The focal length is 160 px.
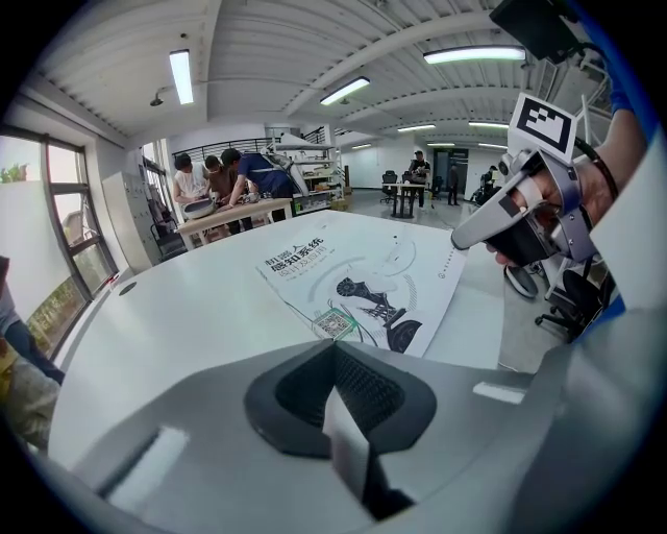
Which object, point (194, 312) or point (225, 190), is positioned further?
point (225, 190)

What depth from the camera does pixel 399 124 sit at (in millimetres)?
4003

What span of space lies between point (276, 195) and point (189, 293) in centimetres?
167.2

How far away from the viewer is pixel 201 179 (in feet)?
5.064

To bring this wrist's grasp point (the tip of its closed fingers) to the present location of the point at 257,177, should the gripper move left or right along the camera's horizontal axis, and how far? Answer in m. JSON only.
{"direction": "left", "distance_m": 0.801}

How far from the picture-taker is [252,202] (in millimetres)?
1459

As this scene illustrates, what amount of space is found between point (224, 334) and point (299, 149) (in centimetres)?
463.1

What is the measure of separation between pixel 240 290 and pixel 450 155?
28.529 ft

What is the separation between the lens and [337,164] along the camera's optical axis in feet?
13.323

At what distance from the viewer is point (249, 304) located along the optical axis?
0.173 metres

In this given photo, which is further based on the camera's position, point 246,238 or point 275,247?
point 246,238

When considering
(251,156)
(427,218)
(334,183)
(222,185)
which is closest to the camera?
(251,156)

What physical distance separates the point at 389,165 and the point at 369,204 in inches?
99.60

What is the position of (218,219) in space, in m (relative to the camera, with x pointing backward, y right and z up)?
(-1.061, -0.900, 0.361)

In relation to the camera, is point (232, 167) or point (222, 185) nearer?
point (232, 167)

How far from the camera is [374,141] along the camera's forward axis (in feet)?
17.581

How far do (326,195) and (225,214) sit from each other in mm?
3777

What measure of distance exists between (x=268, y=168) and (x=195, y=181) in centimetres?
106.1

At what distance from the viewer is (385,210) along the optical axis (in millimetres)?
4175

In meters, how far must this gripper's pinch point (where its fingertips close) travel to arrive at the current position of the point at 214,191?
2.404

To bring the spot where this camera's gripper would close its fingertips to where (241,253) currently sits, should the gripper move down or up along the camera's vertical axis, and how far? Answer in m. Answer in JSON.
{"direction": "up", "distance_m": 0.077}

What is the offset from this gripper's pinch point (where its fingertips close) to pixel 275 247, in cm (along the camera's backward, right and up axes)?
(-20.3, -12.4, 8.9)

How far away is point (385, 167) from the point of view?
5693 mm

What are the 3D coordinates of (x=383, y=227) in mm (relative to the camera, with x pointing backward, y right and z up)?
(-374, 127, 92)

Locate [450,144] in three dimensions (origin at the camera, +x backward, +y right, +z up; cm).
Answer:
(-457.7, 488.5, 497.3)

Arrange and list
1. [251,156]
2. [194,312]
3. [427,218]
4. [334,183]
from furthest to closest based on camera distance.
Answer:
[334,183], [427,218], [251,156], [194,312]

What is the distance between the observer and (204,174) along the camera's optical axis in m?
1.557
